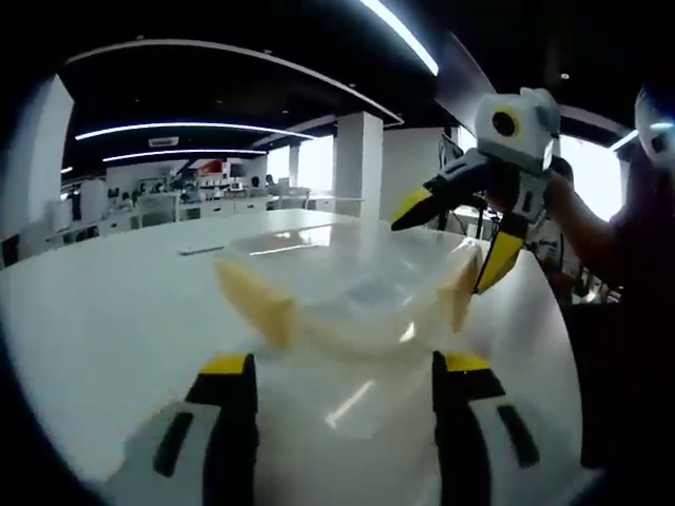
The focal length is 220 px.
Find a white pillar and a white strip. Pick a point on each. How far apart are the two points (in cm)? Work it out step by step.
White pillar: at (357, 179), depth: about 457.2 cm
White strip: at (172, 152), depth: about 466.1 cm
Difference across the image: about 554.9 cm
Depth difference = 466.1 - 457.2 = 8.9 cm
Distance = sqrt(difference across the image^2 + depth difference^2) = sqrt(554.9^2 + 8.9^2) = 555.0 cm
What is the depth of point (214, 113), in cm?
353.6
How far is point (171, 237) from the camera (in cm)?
50.1
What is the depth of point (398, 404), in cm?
11.1
